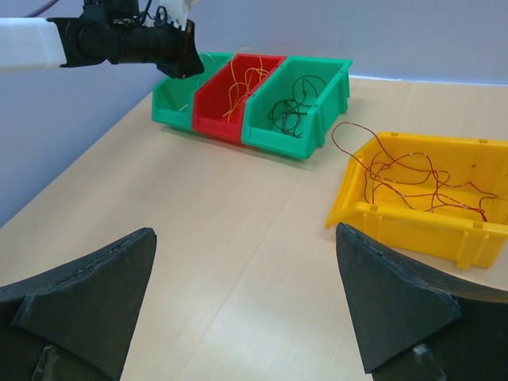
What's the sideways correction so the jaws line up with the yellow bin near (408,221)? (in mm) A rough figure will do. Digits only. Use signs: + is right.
154

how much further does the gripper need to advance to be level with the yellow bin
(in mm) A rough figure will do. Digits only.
91

